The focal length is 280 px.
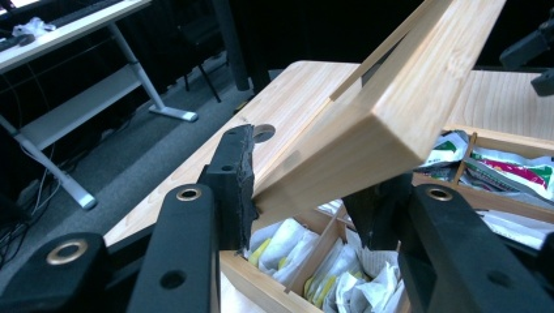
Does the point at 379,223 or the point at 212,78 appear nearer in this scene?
the point at 379,223

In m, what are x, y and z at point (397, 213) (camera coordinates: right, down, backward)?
(0.036, 0.017, -0.083)

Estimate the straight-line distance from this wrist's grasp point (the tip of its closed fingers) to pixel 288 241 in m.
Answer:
0.165

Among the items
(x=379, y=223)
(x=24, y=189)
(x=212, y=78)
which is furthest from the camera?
(x=212, y=78)

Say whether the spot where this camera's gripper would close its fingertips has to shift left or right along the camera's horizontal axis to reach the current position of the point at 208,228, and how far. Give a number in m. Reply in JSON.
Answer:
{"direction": "left", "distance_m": 0.025}

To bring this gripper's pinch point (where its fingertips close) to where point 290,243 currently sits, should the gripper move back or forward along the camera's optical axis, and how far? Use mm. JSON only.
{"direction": "forward", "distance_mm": 146}

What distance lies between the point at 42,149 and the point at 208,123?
3.009 ft

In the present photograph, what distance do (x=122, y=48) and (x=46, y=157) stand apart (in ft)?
2.549

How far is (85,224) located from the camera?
4.577ft

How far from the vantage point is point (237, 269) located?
0.722 ft

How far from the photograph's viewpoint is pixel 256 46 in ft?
4.883

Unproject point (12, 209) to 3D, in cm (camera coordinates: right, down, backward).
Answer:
(-120.2, 23.9, -127.9)

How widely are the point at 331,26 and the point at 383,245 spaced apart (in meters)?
1.303

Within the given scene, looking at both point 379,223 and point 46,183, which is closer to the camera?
point 379,223

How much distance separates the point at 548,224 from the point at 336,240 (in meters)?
0.147

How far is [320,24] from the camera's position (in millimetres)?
1251

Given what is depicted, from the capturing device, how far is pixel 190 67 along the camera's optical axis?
2.378 m

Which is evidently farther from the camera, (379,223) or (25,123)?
(25,123)

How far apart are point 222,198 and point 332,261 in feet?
0.568

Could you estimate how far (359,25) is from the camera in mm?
1140

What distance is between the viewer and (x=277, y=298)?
196mm

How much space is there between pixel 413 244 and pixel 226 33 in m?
1.551

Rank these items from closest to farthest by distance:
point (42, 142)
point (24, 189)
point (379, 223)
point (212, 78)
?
point (379, 223) → point (42, 142) → point (24, 189) → point (212, 78)

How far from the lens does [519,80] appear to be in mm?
418

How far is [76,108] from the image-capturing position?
1.669 m

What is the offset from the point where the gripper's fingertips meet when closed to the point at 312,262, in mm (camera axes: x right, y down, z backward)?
(18, 81, -109)

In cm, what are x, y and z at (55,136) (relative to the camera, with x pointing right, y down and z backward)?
(-125.6, -11.7, -159.5)
